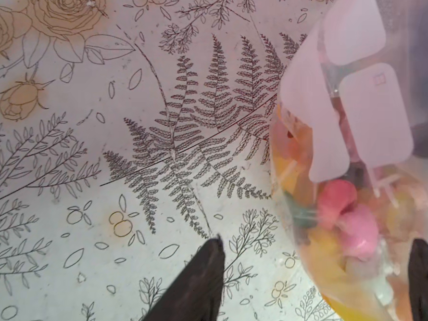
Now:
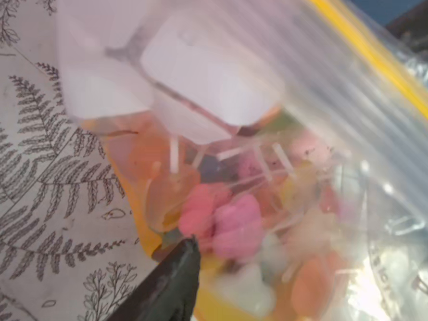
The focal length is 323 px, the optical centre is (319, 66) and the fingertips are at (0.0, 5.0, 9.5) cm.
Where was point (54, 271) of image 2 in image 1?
[228, 195]
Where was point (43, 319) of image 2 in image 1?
[212, 226]
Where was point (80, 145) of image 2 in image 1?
[270, 110]
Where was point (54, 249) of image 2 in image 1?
[232, 179]
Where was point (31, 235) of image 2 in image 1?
[222, 161]
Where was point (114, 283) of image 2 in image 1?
[261, 225]
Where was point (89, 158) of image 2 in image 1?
[272, 123]
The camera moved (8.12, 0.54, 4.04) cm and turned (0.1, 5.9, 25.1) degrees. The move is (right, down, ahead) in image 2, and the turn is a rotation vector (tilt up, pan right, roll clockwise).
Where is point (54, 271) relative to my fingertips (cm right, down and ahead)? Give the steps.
Match in image 1: (228, 195)
Lens distortion: small
Corrected for the turn = (228, 195) rotated by (-0.1, -5.9, -25.1) degrees = (258, 233)
Disparity in x = 258 - 54 = 204 px
Pixels from centre = 258 - 319 = -61 px
Depth = (focal length * move right - pixels from centre * move ahead) / disparity = (323 * 8.12 - (-61) * 4.04) / 204 = (2622.76 - (-246.44)) / 204 = 2869.2 / 204 = 14.1 cm
Right of the camera ≈ -11.6 cm
Down from the camera ≈ 8.4 cm
Offset = (right, down, depth) - fingertips = (-11.6, 8.4, 14.1) - (0.0, 5.0, 9.5) = (-11.6, 3.4, 4.6) cm
Is that point where the fingertips would close? no
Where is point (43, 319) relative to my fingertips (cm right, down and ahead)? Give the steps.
Match in image 1: (212, 226)
Lens distortion: small
Corrected for the turn = (212, 226) rotated by (-0.1, -5.9, -25.1) degrees = (257, 270)
Disparity in x = 257 - 43 = 214 px
Pixels from centre = 257 - 319 = -62 px
Depth = (focal length * move right - pixels from centre * move ahead) / disparity = (323 * 8.12 - (-62) * 4.04) / 214 = (2622.76 - (-250.48)) / 214 = 2873.24 / 214 = 13.4 cm
Right of the camera ≈ -11.5 cm
Down from the camera ≈ 9.9 cm
Offset = (right, down, depth) - fingertips = (-11.5, 9.9, 13.4) - (0.0, 5.0, 9.5) = (-11.5, 4.9, 3.9) cm
Is that point where the fingertips would close? no
